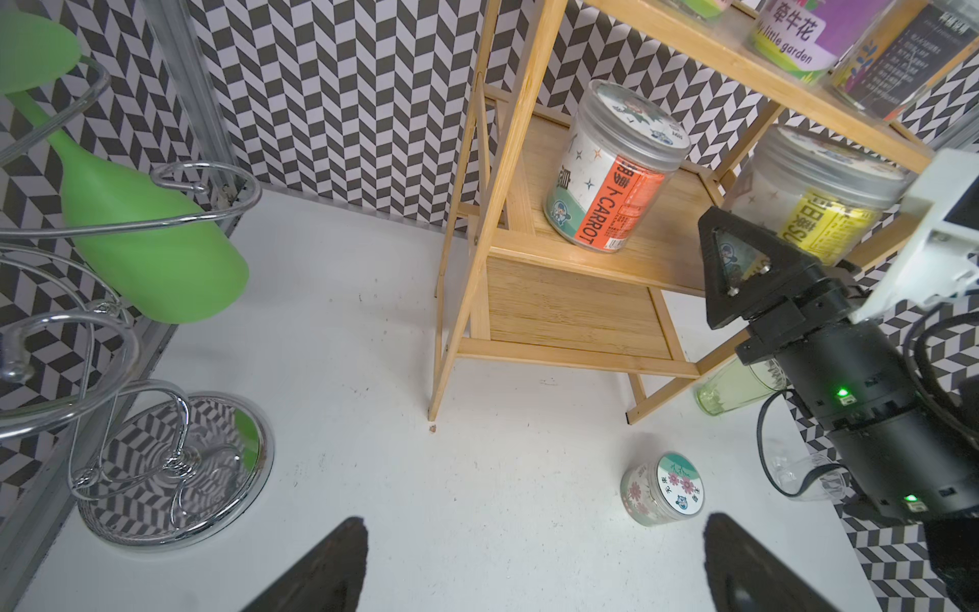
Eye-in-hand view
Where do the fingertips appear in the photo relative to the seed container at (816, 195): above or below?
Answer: below
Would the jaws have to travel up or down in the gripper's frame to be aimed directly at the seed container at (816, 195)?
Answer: up
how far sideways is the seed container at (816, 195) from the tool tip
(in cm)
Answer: right 19.7
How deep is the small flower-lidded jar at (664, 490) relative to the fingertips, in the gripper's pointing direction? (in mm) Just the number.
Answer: 250
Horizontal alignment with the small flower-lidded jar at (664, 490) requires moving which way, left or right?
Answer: right
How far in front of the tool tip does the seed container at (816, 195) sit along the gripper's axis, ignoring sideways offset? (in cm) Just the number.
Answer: 17.9
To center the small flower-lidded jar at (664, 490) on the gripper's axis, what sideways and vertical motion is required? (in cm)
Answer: right 18.8, down 29.0
